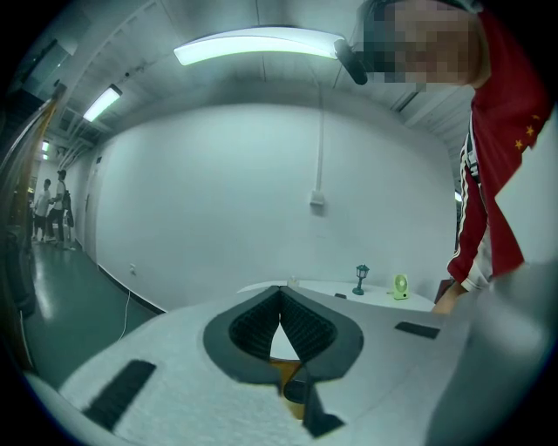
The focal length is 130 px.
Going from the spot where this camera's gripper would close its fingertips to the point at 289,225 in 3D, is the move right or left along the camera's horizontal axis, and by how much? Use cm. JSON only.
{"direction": "right", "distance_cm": 6.2}

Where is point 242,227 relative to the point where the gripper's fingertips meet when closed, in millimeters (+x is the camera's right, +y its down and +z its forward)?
(-272, -9, 804)

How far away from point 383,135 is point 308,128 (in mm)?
758

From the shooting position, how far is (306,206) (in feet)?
2.991

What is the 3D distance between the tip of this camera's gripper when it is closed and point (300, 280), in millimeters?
858

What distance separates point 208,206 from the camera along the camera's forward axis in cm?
92.6

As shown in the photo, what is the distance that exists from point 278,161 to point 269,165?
0.242ft

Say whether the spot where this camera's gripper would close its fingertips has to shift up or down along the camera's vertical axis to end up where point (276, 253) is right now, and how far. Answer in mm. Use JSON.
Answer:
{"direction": "down", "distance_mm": 173}

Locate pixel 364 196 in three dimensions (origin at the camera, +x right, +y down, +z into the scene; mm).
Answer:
(648, -195, 903)

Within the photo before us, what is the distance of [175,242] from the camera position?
921mm

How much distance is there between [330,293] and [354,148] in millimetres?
1115

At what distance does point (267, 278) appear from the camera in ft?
2.931

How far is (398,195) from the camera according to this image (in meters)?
0.896

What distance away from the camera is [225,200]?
0.926 metres

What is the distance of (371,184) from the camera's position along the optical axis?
2.972 ft

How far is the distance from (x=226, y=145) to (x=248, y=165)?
28.9 cm

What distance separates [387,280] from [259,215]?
1176 millimetres

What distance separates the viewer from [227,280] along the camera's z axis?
90.0 centimetres

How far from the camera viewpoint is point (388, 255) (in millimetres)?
875

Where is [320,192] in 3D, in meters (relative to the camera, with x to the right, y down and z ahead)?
(0.282, -0.207, 0.880)

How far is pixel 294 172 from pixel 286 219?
0.346m

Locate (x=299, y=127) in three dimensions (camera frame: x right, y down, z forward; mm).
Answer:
(162, -780, 944)
